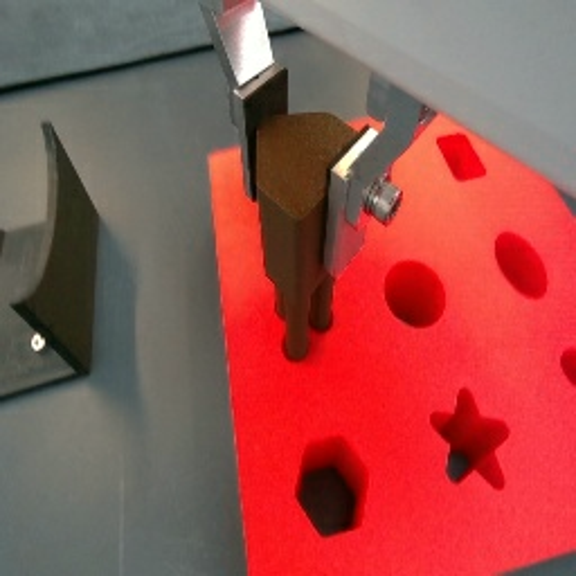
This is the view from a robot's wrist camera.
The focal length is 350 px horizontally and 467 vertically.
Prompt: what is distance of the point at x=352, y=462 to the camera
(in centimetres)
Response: 18.3 cm.

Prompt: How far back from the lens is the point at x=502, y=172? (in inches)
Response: 9.7 in.

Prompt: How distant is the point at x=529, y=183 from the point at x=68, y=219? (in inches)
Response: 12.9 in.

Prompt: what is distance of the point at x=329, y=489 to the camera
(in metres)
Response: 0.211 m.

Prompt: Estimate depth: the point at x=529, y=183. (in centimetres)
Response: 24.0 cm.

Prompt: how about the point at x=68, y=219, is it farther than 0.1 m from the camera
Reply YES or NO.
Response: YES.

